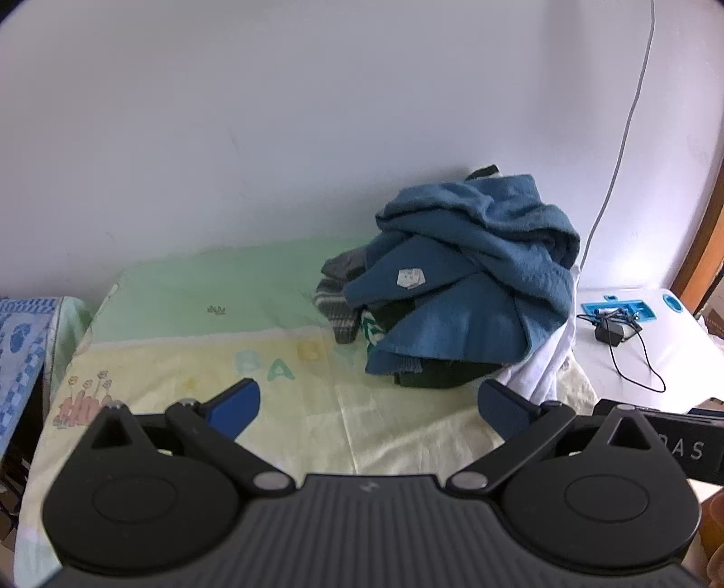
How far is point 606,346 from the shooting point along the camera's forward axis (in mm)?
617

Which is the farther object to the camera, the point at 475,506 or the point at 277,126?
the point at 277,126

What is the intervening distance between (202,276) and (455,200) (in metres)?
0.42

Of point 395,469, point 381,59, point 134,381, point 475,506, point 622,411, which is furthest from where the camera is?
point 381,59

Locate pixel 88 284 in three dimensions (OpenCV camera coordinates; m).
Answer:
(-0.628, -0.046, 0.551)

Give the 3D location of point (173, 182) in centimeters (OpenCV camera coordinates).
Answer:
(-34.0, -20.9, 47.6)

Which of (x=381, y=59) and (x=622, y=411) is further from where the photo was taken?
(x=381, y=59)

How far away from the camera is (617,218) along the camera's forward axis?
2.186 ft

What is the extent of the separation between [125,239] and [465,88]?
66.9 centimetres

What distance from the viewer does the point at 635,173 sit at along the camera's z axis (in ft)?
1.93

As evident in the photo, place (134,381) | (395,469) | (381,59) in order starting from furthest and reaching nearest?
(381,59) > (134,381) > (395,469)

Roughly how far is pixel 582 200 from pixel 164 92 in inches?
32.74

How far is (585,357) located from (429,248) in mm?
445

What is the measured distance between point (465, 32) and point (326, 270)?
44.3 centimetres

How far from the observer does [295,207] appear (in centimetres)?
55.5

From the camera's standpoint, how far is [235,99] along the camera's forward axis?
0.41m

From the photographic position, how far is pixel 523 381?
0.36 meters

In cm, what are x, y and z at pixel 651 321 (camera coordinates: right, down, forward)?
(75.7, 4.6, 69.2)

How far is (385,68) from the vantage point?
0.42m

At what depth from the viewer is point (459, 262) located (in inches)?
15.82

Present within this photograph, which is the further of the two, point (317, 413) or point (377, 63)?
point (377, 63)

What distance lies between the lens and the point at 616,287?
2.733 feet

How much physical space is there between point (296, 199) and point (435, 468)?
45.9 cm
